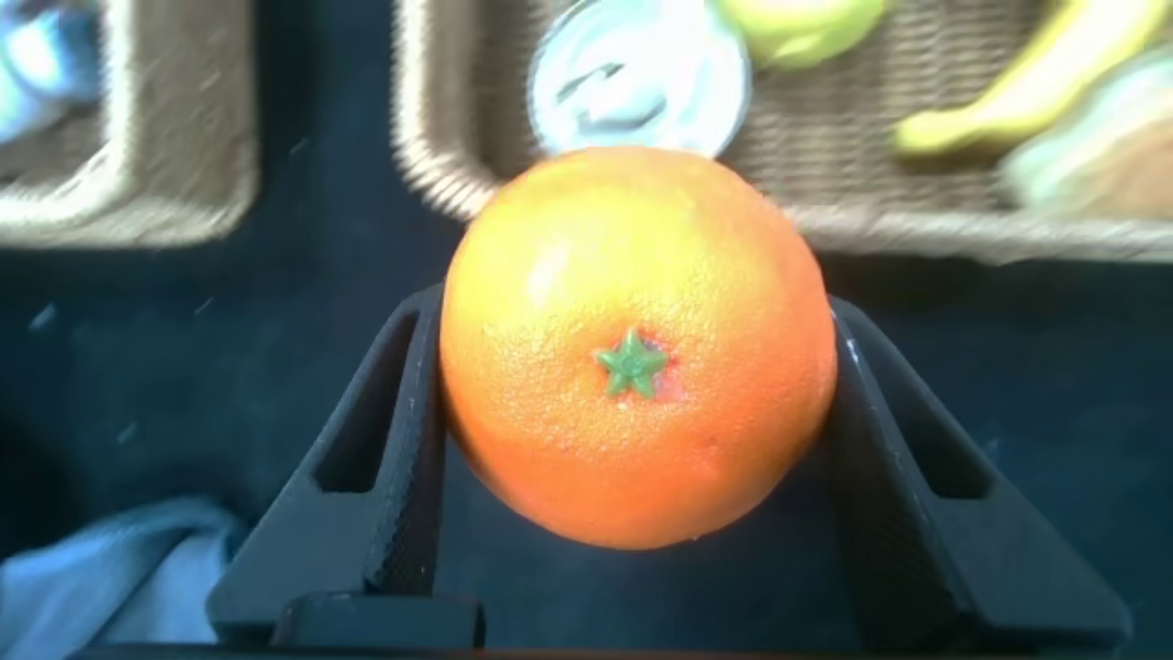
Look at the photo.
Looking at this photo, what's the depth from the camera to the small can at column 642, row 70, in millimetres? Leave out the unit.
186
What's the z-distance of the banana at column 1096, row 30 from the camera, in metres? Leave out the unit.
0.195
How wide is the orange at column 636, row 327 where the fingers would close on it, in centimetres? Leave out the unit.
6.9
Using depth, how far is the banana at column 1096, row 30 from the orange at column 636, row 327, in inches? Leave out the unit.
8.5
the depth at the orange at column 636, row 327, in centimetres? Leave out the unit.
9.0
